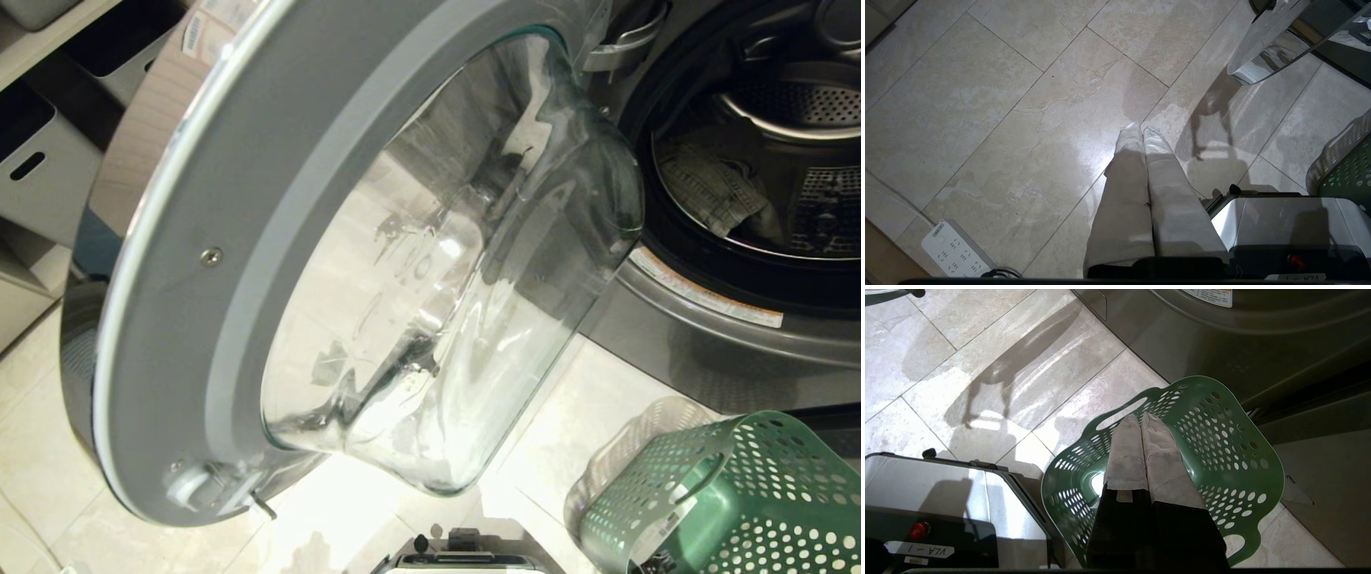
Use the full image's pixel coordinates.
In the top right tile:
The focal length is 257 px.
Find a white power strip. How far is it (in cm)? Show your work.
Position in the image: (956, 250)
Endpoints: (942, 269), (972, 240)
Apparent size = √((972 − 942)² + (269 − 240)²) = 42 px
True size ≈ 11.3 cm
Depth = focal length × true size / apparent size = 257 × 11.3 / 42 = 69.1 cm
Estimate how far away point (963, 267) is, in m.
0.725
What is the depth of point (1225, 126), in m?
0.785
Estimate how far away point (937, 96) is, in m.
0.819
